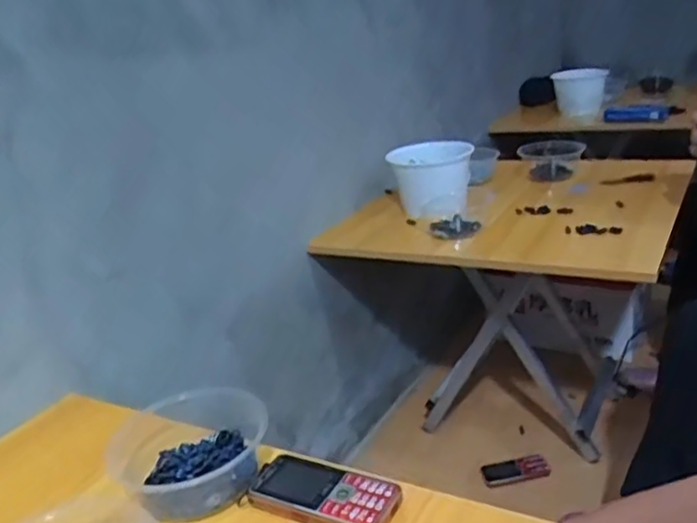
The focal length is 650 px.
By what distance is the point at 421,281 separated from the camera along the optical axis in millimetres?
1306

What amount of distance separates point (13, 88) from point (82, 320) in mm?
288

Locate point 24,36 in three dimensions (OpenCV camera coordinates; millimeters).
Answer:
(-354, -246, 718)

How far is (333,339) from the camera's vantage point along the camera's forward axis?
1315 mm

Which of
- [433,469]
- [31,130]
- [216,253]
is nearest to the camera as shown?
[31,130]

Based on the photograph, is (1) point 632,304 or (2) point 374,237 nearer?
(2) point 374,237

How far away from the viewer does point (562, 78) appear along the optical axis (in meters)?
2.017

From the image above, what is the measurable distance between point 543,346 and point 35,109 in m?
1.416

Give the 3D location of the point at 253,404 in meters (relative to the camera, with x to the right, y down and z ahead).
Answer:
(-0.094, 0.142, 0.647)

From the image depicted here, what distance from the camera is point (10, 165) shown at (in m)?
0.738

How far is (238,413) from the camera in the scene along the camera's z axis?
25.75 inches

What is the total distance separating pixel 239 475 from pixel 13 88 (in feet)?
1.610

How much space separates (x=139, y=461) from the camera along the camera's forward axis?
0.669 meters

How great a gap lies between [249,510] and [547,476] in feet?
2.934

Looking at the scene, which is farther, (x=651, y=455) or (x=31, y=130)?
(x=651, y=455)

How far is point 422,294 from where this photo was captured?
1357 mm

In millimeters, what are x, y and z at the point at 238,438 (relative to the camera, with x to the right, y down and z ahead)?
(-109, 176, 646)

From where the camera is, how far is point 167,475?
616mm

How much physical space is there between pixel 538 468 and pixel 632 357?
53.9 cm

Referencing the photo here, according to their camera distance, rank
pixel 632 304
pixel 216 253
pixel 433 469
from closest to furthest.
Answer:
pixel 216 253
pixel 433 469
pixel 632 304

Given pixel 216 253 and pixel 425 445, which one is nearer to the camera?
pixel 216 253

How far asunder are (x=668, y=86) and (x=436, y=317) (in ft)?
3.633

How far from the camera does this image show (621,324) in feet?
5.296
